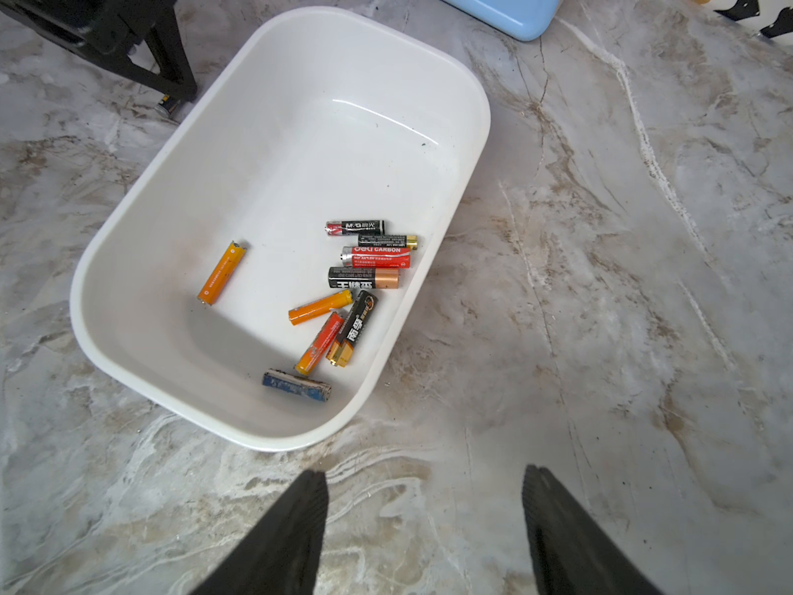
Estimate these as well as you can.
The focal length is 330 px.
Operator: Which side of the fingers is the red battery seen at <362, 257> on, and how far over, in millimeters? Count left as positive.
Robot: 48
Operator: In the direction the fingers point, how far is the red battery seen at <362, 257> ahead of the jaws, in millimeters?
Robot: 160
